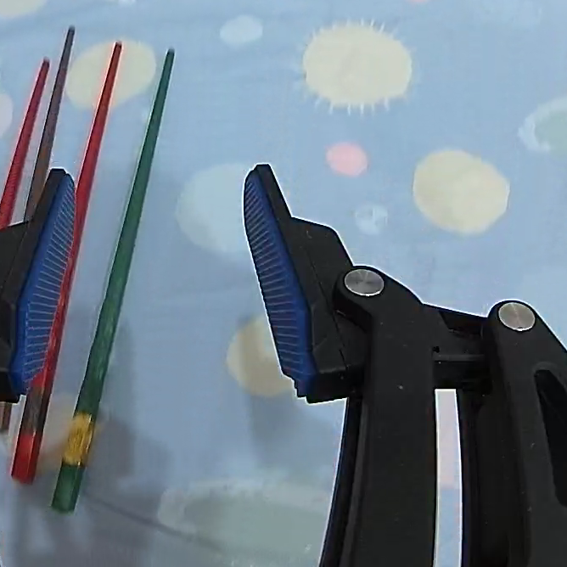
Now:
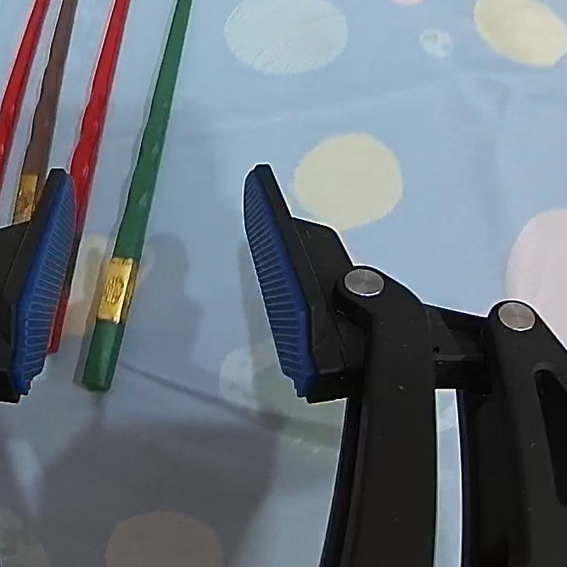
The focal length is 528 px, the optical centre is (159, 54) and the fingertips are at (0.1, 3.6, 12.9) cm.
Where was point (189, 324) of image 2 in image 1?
[141, 472]
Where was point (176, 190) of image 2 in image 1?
[130, 359]
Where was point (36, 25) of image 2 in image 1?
[11, 190]
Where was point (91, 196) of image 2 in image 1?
[59, 358]
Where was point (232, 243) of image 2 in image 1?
[176, 406]
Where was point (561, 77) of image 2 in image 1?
[493, 242]
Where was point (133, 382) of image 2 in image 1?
[96, 509]
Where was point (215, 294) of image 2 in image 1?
[163, 450]
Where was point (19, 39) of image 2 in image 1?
out of view
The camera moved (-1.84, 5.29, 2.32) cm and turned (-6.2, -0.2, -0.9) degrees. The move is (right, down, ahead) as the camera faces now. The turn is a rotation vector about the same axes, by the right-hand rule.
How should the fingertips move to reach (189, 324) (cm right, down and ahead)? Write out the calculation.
Match in image 1: (141, 472)
Lens distortion: too large to triangulate
Depth by eye ~ 13.5 cm
Right of the camera ~ 0.9 cm
Down from the camera ~ 7.6 cm
Offset = (right, down, depth) - fingertips = (0.9, 7.6, 13.5) - (0.1, 3.6, 12.9) = (0.8, 4.0, 0.6) cm
Between the fingers? no
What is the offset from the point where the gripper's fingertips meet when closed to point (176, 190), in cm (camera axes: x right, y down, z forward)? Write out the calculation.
Match in image 1: (130, 359)
Lens distortion: too large to triangulate
Depth by eye ~ 16.6 cm
Right of the camera = (x - centre x) * depth / focal length = (176 - 159) * 16.6 / 528 = 0.5 cm
Down from the camera = (y - centre y) * depth / focal length = (190 - 54) * 16.6 / 528 = 4.3 cm
Offset = (right, down, depth) - fingertips = (0.5, 4.3, 16.6) - (0.1, 3.6, 12.9) = (0.4, 0.7, 3.7) cm
Between the fingers? no
